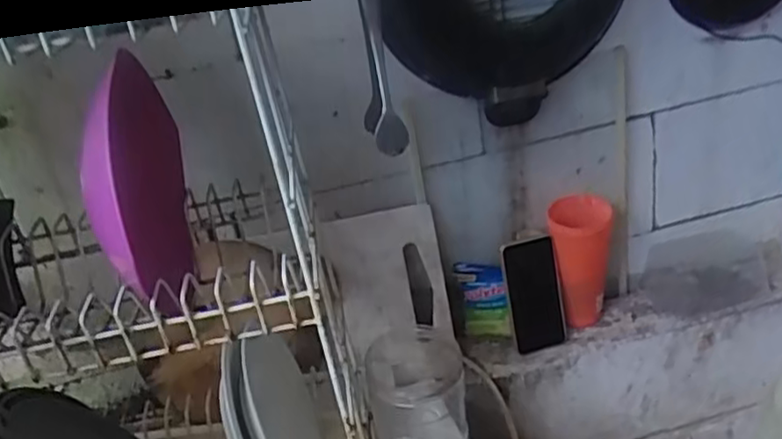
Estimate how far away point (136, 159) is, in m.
0.545
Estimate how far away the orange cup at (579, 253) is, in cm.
100.6
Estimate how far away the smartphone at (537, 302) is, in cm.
97.0
